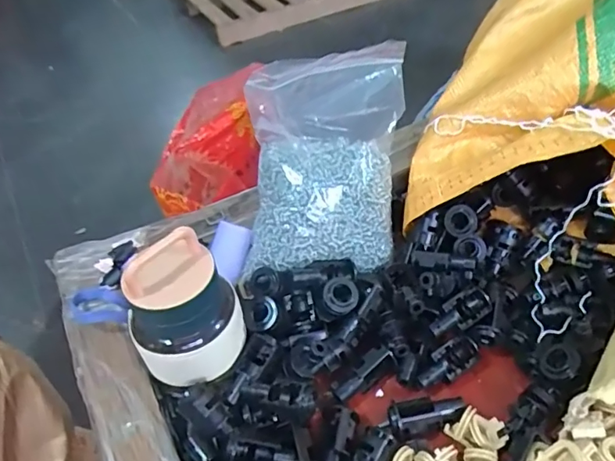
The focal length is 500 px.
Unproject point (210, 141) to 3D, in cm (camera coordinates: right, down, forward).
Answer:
(-15.0, -13.8, 78.8)

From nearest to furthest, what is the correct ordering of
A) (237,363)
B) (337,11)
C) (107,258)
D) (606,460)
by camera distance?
(606,460) → (237,363) → (107,258) → (337,11)

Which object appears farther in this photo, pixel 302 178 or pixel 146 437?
pixel 302 178

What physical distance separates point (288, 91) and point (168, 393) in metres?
0.258

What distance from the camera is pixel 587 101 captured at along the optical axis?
0.393 m

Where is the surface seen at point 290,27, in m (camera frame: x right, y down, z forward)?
(-0.090, -1.098, 2.703)

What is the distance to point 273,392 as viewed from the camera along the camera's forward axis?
1.140 ft

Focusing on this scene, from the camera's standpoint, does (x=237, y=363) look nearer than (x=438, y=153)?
Yes

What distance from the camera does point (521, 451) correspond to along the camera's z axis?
31.6cm

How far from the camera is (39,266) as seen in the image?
1.727 m

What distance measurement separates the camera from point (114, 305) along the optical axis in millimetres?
427

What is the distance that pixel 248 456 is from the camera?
34.1 centimetres

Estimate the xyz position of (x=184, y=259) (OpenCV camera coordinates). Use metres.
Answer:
(-0.084, 0.020, 0.350)

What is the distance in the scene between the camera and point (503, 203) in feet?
1.495

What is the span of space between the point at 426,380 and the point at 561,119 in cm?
23.3

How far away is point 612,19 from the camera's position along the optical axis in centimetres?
37.4

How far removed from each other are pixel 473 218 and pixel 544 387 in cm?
13.9

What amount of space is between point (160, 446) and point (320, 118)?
29.1 cm

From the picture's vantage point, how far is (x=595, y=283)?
38.2cm

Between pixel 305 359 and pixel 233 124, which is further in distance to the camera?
pixel 233 124

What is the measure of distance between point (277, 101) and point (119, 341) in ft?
0.780

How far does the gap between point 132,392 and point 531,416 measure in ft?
0.939

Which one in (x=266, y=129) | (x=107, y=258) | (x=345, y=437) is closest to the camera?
(x=345, y=437)
